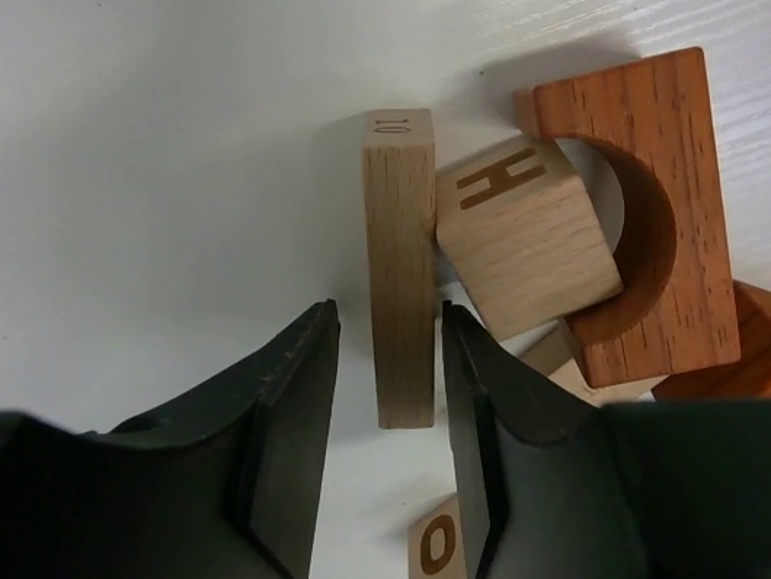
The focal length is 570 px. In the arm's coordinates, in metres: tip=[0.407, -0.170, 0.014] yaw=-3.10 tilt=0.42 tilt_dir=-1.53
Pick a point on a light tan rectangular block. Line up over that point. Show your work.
Light tan rectangular block: at (434, 538)
Going straight down, the gripper lands at: (387, 313)
Offset right in the picture ≈ 0.013 m
Offset up in the picture ≈ -0.089 m
Picture right, in the arm's axes = (cos(yaw), sin(yaw)) = (cos(-3.10), sin(-3.10)) = (-0.999, -0.042)
Picture up, in the arm's axes = (-sin(yaw), cos(yaw)) = (0.042, -0.999)
Move = offset right × picture right + offset up × picture up = 0.013 × (-0.999, -0.042) + (-0.089) × (0.042, -0.999) = (-0.017, 0.088) m
Target = tip + move = (0.407, -0.170) + (-0.017, 0.088) = (0.390, -0.082) m
Length of the move = √((-0.017)² + 0.088²) = 0.090 m
Lined up to begin with (within 0.02 m)? 0.090 ≥ 0.02, so no
